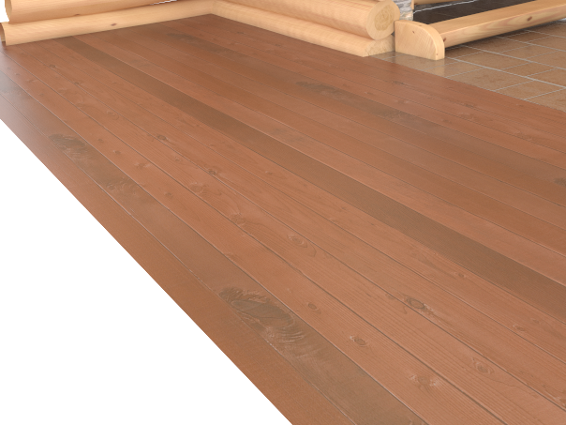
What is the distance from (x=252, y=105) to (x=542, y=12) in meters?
3.19

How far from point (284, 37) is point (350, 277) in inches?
196

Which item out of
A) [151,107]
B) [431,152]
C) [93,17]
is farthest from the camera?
[93,17]

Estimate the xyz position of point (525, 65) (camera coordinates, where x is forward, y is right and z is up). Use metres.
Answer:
(6.48, 1.91, 1.16)

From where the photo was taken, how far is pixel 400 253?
145 inches

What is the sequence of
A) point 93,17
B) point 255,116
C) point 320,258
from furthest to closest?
point 93,17 → point 255,116 → point 320,258

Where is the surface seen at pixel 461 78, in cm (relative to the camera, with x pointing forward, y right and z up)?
(625, 136, 102)

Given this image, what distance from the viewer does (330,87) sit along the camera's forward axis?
6259 millimetres

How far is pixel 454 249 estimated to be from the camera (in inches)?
145

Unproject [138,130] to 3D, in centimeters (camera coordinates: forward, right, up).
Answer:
(559, -98, 55)

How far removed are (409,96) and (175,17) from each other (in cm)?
427

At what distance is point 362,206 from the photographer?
4176 millimetres

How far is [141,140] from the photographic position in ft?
17.7

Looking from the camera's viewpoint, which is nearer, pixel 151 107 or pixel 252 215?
pixel 252 215

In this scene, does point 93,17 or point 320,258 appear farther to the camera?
point 93,17

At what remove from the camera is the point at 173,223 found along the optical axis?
415cm

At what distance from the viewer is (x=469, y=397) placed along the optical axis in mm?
2725

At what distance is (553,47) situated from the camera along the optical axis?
6956 millimetres

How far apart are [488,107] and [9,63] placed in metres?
4.61

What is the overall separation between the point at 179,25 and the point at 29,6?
5.12 ft

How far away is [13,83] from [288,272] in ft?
14.3

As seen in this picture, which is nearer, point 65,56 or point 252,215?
point 252,215

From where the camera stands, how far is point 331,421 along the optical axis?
8.74ft
